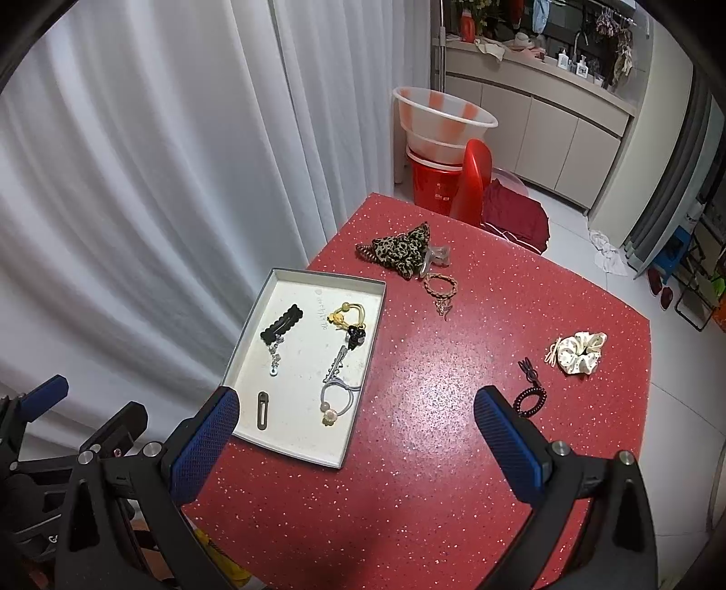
How far off is the leopard scrunchie located at (402, 250) from whoever took this picture?
Options: 48 cm | 29 cm
48 cm
Is the spot at (507, 437) set back farther from the camera than the red desk located at (431, 409)?
Options: Yes | No
No
In the actual world, the spot at (507, 437) is how far from the red desk located at (431, 409)?
Options: 31 cm | 8 cm | 16 cm
31 cm
Which is farther away in this picture, the spot at (181, 260) or the shallow white tray located at (236, 363)?
Options: the spot at (181, 260) | the shallow white tray located at (236, 363)
the spot at (181, 260)
